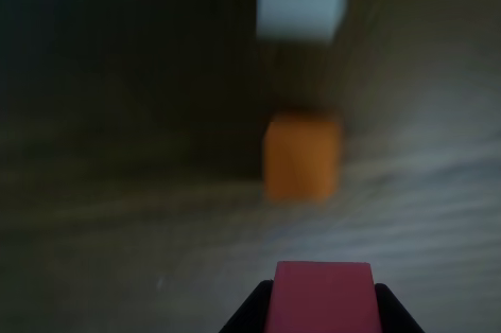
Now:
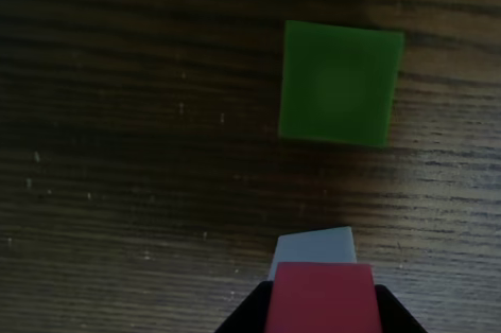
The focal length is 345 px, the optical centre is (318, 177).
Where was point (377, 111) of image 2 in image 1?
moved
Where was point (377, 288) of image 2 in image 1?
on the gripper
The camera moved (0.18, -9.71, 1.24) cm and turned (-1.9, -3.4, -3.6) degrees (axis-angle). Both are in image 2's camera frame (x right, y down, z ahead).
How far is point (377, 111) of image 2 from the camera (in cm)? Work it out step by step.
Match in image 1: it moved, so can't triangulate
Depth ~ 7.9 cm
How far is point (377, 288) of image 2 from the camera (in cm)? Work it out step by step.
Match in image 1: it moves with the camera, so can't triangulate
Depth ~ 9.0 cm
